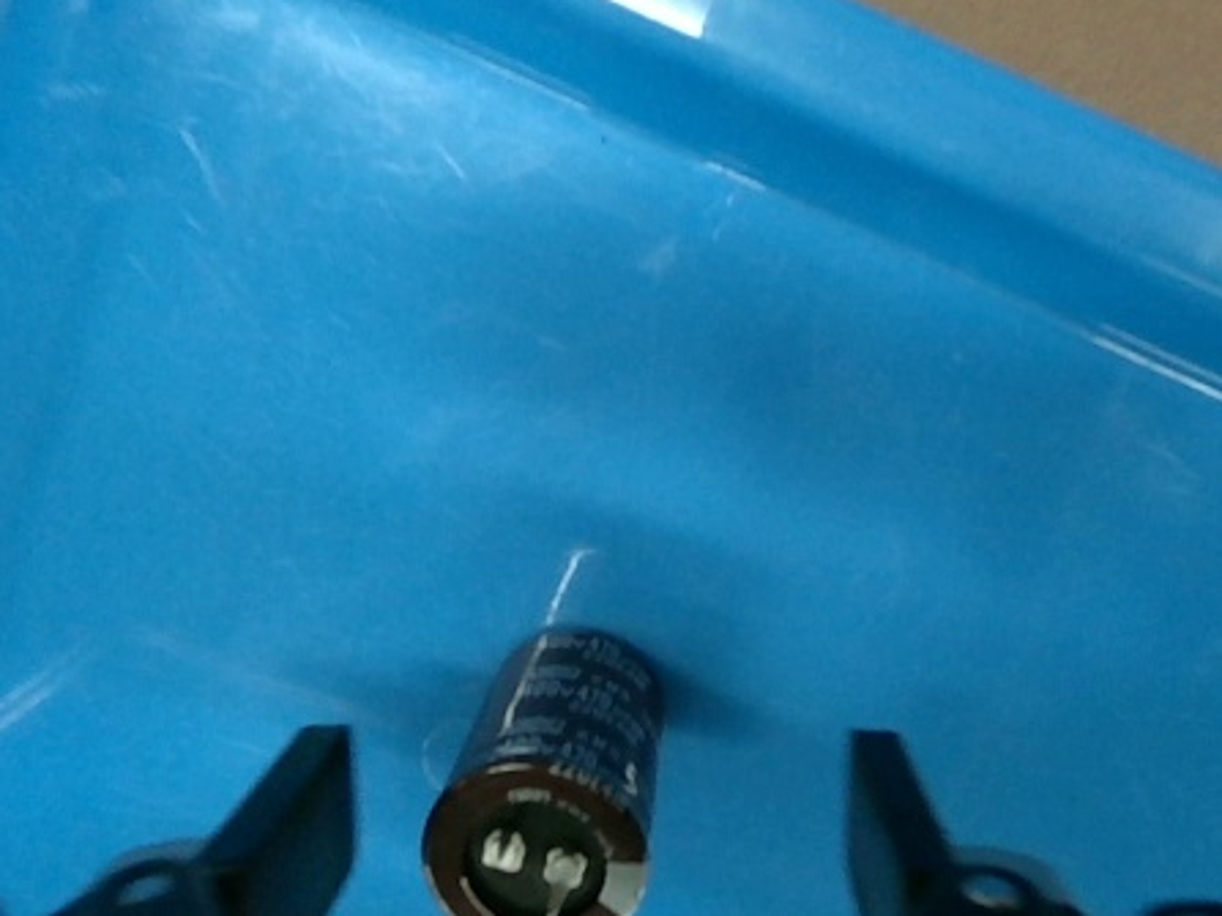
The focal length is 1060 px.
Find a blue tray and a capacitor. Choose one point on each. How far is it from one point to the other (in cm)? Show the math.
Blue tray: pixel (988, 422), depth ≈ 16.6 cm
Capacitor: pixel (550, 810), depth ≈ 13.8 cm
Gap in the image plane ≈ 8.3 cm
Depth gap = 16.6 - 13.8 = 2.8 cm
Distance = sqrt(gap in the image plane^2 + depth gap^2) = sqrt(8.3^2 + 2.8^2) = 8.8 cm
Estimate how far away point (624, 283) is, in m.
0.165
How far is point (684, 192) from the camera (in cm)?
16.1
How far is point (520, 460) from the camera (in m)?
0.172
